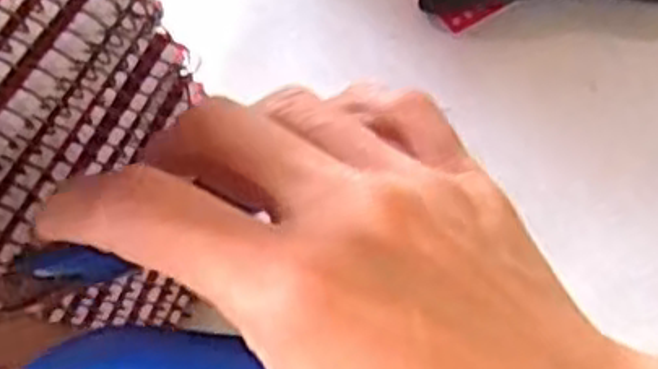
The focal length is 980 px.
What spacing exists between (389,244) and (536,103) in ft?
0.71

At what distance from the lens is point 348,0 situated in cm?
42.6

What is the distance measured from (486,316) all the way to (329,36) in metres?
0.24

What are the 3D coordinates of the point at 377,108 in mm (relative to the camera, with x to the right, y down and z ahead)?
(12, -19, 239)

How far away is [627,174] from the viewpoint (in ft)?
1.20

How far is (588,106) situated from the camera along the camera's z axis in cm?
38.4

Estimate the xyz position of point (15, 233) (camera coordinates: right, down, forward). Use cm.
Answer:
(-6.6, 1.0, 21.6)

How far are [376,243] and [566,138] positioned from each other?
209 millimetres

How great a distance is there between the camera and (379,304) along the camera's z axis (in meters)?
0.18

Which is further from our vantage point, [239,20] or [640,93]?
[239,20]

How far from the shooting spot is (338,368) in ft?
0.61

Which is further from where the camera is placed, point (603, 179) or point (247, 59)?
point (247, 59)

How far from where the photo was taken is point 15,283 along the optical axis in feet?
0.70

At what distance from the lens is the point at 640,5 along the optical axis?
0.40m

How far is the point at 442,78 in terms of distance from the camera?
0.40m

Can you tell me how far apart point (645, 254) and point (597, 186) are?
0.03 metres

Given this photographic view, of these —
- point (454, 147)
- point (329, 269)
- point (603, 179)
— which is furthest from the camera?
point (603, 179)

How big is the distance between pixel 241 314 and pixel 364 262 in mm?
25

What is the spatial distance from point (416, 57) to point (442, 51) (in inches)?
0.45

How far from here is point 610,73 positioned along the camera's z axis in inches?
15.33

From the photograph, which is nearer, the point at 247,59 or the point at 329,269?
the point at 329,269

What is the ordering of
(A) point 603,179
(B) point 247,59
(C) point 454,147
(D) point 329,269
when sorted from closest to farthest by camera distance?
(D) point 329,269 → (C) point 454,147 → (A) point 603,179 → (B) point 247,59

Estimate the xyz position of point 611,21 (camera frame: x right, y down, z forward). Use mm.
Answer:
(119, -68, 399)
